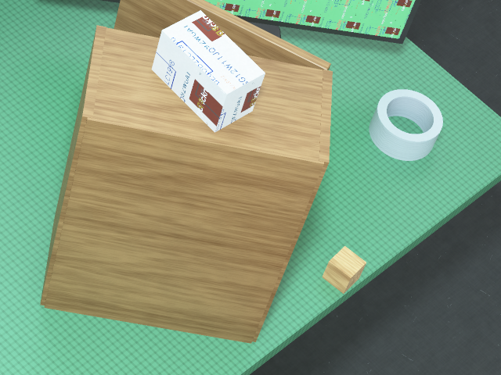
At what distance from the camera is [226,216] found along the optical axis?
2206 mm

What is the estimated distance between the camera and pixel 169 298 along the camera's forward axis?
235.2 centimetres

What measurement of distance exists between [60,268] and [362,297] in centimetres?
107.5

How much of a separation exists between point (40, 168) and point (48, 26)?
11.18 inches

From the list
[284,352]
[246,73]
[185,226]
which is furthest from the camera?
[284,352]

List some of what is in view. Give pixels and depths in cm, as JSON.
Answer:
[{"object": "box", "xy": [207, 70], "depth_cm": 206.6}]

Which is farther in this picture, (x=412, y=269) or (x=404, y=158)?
(x=412, y=269)

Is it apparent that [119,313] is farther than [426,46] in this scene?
No

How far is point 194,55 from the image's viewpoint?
6.810 ft

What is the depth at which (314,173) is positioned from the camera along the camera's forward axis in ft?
6.98

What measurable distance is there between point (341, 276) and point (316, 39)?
1.611ft

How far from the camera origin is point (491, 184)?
2.73 metres

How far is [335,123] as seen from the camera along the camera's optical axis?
271.5 centimetres

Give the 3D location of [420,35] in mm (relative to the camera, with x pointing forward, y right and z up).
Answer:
(3746, 367, 328)

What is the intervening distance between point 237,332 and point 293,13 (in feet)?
1.79

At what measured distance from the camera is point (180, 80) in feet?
6.92

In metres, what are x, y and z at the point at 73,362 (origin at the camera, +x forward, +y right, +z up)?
(2.344, -0.238, -0.237)

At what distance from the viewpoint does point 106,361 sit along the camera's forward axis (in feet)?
7.73
